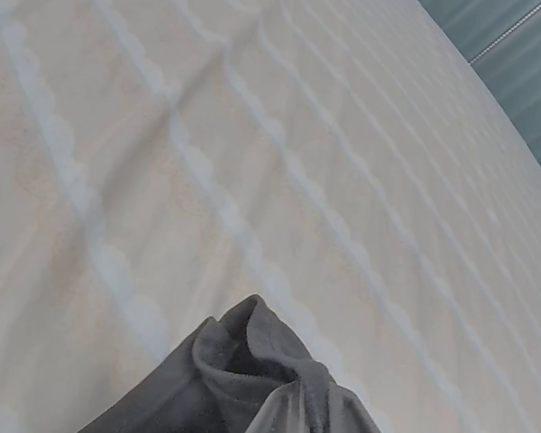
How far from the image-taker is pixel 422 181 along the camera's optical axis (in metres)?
0.375

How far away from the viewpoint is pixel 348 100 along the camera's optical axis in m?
0.365

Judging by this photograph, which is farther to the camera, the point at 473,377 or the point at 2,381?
the point at 473,377

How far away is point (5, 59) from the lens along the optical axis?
0.172 metres

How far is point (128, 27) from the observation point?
0.786ft

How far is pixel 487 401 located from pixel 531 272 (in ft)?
0.979

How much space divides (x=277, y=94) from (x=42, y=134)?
7.52 inches

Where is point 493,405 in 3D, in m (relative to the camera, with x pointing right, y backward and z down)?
(0.200, -0.266, 0.176)

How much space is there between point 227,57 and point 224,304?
200 mm

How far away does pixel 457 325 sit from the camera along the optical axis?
28.9 centimetres

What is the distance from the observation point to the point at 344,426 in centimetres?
7.0

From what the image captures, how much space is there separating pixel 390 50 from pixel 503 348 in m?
0.489

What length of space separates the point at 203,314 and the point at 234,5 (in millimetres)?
312

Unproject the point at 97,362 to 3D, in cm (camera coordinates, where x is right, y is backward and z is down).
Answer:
(-7.5, -14.1, 6.2)

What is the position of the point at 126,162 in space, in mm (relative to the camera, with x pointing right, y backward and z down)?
(-79, -189, -29)

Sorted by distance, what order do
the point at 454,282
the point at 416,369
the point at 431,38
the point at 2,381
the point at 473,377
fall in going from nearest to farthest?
the point at 2,381, the point at 416,369, the point at 473,377, the point at 454,282, the point at 431,38

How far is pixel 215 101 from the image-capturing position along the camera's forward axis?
9.97 inches

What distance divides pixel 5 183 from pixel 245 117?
166 mm

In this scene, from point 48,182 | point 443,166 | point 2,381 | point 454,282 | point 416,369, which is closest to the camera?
point 2,381

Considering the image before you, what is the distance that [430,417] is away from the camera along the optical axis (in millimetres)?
222

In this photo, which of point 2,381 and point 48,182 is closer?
point 2,381

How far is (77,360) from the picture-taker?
0.446 ft

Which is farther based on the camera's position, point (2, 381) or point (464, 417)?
point (464, 417)
